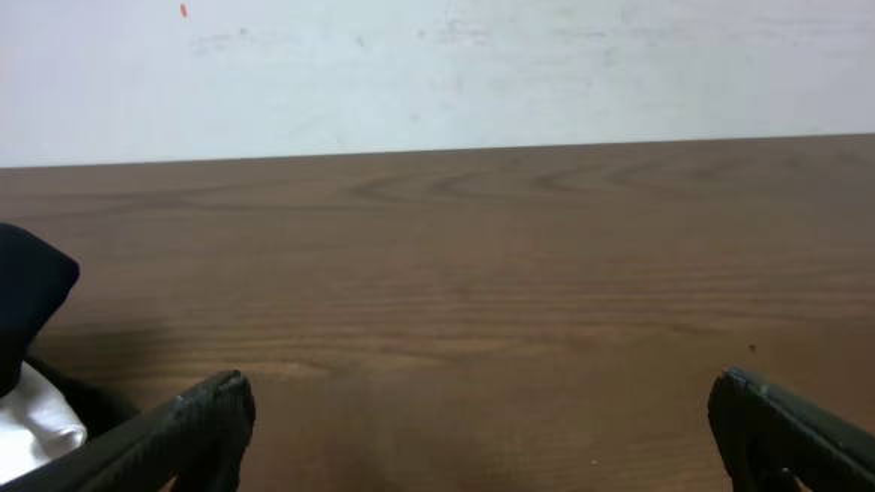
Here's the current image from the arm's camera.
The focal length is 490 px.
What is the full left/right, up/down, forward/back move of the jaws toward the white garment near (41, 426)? Roughly 6.9 inches to the left, 3.4 inches down and 2.6 inches forward.
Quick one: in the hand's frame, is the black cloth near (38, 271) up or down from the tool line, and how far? The gripper's vertical error to the black cloth near (38, 271), expressed in its own frame, is 1.6 inches down.
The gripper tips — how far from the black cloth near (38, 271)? I'd put it at 9.0 inches.
